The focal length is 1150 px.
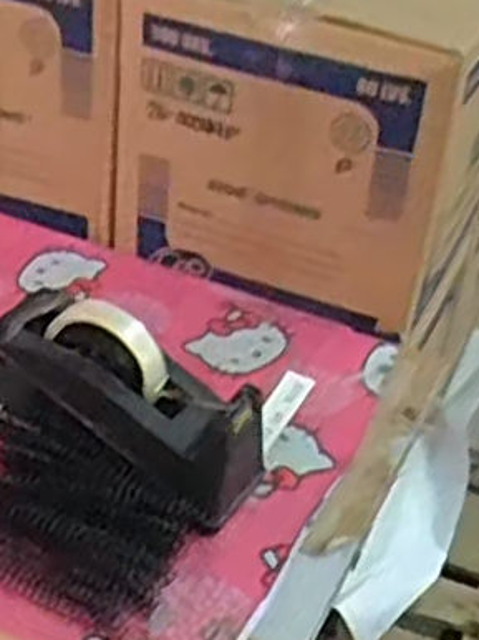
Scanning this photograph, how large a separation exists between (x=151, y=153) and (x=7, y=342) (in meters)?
0.257

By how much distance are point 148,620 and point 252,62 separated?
430mm

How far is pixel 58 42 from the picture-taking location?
0.957 m

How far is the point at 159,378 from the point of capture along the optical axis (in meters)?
0.777

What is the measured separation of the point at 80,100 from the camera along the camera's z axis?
38.56 inches

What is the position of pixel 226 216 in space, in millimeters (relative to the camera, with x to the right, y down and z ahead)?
(-12, -87, 981)

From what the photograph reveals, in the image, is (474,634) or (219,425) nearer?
(219,425)

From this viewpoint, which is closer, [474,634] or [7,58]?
[7,58]

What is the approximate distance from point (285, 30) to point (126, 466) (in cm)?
34.9

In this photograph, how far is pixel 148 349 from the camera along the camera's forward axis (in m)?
0.776

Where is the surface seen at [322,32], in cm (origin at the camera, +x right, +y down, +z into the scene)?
(6.1, -21.1, 86.9)

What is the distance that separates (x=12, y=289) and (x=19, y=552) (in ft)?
1.027

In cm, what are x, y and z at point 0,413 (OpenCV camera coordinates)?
(-17.1, 6.7, 81.4)

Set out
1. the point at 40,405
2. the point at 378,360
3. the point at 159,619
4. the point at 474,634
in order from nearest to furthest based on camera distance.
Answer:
1. the point at 159,619
2. the point at 40,405
3. the point at 378,360
4. the point at 474,634

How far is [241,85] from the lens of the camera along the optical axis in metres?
0.895

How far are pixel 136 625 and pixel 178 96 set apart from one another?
429mm

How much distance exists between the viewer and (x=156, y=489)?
0.769m

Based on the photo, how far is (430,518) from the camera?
129.7cm

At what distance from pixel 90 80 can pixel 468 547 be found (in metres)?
0.940

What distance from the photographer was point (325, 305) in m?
0.997

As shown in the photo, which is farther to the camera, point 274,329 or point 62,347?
point 274,329

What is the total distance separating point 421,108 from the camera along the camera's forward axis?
2.820 ft

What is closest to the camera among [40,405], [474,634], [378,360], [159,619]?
[159,619]
